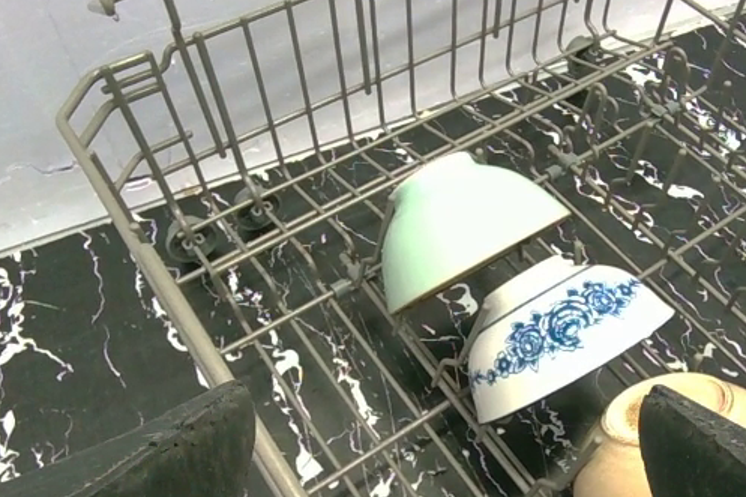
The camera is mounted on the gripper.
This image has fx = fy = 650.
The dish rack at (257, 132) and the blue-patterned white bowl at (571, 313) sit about 0.282 m from each other.
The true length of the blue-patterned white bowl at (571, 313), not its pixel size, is 0.094 m.
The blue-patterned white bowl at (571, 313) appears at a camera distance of 0.302 m.
